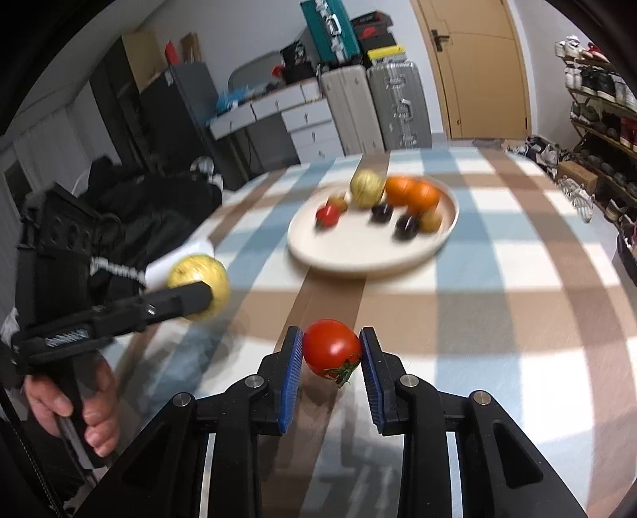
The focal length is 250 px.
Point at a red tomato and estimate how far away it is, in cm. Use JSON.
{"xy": [331, 351], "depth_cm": 11.5}
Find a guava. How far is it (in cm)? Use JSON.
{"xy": [196, 267], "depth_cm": 15.1}
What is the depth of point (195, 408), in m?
0.065
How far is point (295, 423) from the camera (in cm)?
16.0
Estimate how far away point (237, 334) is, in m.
0.244
